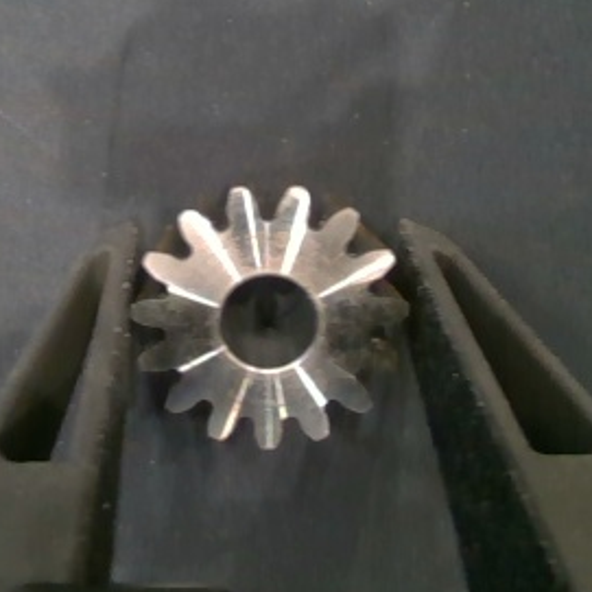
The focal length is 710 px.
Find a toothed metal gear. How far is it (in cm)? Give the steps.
Position in the image: (269, 315)
Endpoints: (217, 438), (310, 195)
Size in pixels = √((310 - 217)² + (438 - 195)²) = 260 px
Physical size ≈ 4.2 cm
Distance from the camera = focal length · physical size / size in pixels = 710 · 4.2 / 260 = 11.5 cm
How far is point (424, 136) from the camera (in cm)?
12.3
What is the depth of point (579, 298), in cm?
12.8
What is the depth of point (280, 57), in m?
0.12
